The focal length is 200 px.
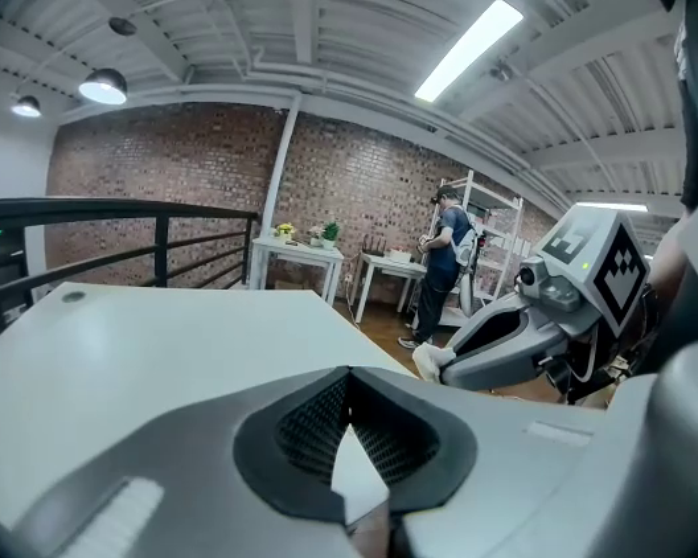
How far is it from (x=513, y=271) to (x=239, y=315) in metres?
4.159

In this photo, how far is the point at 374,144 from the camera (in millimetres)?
2273

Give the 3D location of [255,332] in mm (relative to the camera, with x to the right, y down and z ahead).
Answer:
(-200, 116, 401)

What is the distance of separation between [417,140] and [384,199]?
3.150ft

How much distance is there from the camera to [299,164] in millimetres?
2218

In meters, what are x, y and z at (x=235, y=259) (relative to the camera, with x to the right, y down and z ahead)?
(-1.491, -0.246, 2.425)

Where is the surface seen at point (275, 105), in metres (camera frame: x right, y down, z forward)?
(-0.920, -2.145, 1.899)

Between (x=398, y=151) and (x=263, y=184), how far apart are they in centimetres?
181.0

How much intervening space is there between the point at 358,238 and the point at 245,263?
57.48 inches

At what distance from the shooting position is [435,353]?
0.157 meters

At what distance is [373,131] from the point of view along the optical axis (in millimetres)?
2221

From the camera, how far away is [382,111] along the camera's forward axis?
6.931 ft

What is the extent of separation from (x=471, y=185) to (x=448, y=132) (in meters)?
0.863

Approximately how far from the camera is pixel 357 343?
45.8 cm

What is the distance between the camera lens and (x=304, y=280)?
97.04 inches

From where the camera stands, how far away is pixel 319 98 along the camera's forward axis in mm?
1966

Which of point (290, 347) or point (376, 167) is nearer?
point (290, 347)

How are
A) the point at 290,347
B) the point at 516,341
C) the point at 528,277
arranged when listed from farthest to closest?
the point at 290,347 > the point at 528,277 > the point at 516,341

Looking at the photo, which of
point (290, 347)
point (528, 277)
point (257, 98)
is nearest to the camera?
point (528, 277)

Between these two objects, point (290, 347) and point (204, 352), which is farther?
point (290, 347)

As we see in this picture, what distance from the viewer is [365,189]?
242.0 centimetres

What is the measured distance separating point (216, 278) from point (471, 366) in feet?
6.299

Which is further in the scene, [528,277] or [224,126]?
[224,126]
